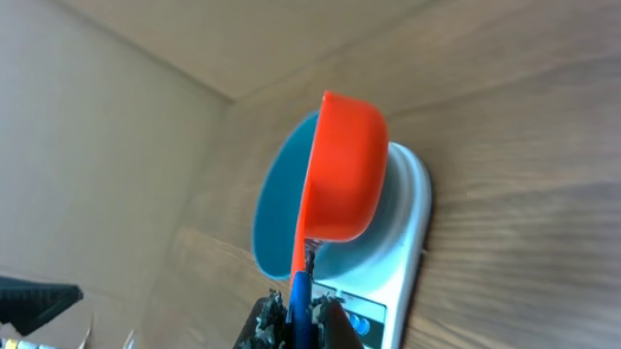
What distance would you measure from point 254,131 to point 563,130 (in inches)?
25.83

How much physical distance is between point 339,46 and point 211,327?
52.4 centimetres

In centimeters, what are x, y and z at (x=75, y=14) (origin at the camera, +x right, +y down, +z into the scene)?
(-55.6, -37.8, 90.9)

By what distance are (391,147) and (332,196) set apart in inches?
10.11

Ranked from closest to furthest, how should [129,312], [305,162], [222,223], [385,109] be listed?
1. [305,162]
2. [385,109]
3. [222,223]
4. [129,312]

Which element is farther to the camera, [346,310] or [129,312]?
[129,312]

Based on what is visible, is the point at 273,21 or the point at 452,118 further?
the point at 273,21

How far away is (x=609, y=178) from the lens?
0.25 m

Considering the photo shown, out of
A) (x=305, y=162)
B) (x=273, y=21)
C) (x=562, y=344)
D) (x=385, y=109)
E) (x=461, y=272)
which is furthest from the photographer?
(x=273, y=21)

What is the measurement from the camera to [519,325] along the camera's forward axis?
25.5 cm

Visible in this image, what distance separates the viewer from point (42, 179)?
890mm

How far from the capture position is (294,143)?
0.42m

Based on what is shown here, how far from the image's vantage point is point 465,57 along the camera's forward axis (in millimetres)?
403

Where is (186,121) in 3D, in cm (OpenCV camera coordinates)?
(-34.3, -14.8, 107.1)

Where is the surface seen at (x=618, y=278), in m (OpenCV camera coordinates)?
(0.181, 0.061, 0.222)

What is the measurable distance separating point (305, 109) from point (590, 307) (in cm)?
52.6

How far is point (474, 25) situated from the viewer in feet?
1.35

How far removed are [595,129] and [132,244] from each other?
1014 millimetres

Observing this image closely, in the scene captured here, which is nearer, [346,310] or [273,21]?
[346,310]

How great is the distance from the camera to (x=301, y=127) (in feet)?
1.33

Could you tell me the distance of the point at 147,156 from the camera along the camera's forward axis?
1020 mm

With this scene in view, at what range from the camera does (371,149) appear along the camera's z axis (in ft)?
0.47

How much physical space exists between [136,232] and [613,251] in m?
1.01
